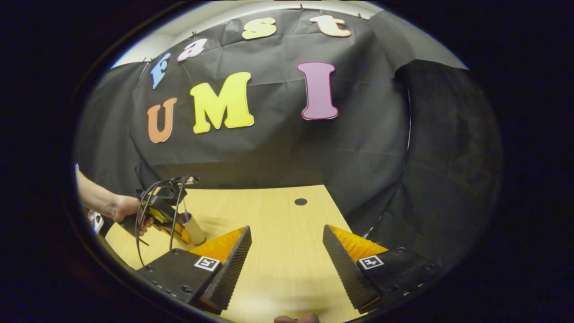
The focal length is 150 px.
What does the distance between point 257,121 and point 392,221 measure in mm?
909

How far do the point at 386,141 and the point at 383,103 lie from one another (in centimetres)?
19.4

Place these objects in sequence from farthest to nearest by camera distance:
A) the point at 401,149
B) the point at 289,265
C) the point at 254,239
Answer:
1. the point at 401,149
2. the point at 254,239
3. the point at 289,265

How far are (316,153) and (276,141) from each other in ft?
0.597

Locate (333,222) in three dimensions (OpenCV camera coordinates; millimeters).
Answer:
(167, 176, 446)

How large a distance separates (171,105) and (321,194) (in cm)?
98.5

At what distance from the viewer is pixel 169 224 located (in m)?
0.265

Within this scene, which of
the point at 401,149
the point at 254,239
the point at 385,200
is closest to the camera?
the point at 254,239

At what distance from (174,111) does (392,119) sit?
111.0cm

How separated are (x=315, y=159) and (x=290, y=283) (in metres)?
0.540

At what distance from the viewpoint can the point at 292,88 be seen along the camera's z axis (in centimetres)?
50.6

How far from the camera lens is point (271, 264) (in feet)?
1.015

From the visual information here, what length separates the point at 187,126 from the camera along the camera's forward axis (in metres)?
0.623

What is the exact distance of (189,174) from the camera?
73.7 cm

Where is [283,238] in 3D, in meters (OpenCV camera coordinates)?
(0.001, 0.213, 0.406)

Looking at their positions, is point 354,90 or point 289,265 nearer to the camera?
point 289,265

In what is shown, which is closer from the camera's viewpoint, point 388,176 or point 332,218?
point 332,218

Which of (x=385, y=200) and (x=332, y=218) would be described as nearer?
(x=332, y=218)

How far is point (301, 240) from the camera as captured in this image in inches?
15.43

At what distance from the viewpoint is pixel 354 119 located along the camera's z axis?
0.524m

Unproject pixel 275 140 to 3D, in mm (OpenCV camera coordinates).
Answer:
(-31, -170, 615)

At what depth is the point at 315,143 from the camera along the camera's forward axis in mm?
600

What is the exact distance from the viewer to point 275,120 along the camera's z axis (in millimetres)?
576
